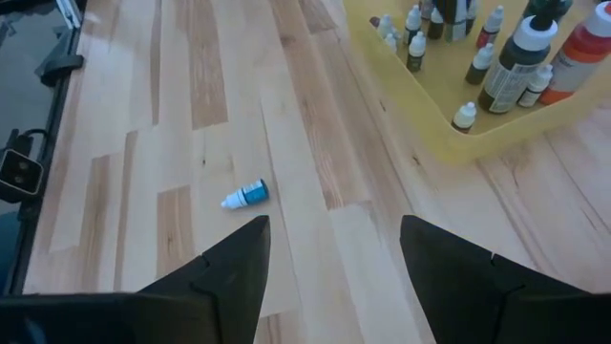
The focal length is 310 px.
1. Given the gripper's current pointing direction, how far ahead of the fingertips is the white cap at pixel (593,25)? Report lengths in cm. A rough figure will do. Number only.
19
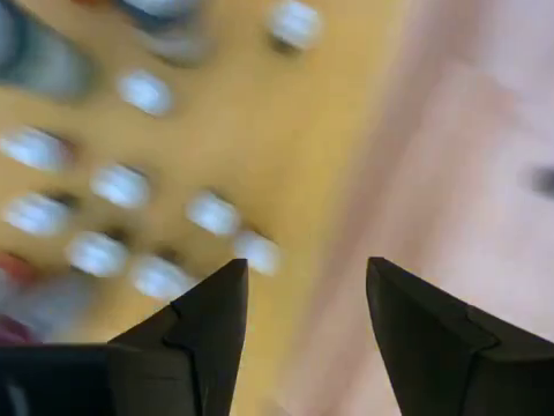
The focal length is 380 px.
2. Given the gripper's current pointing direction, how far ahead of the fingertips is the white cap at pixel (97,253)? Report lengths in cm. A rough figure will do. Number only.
7
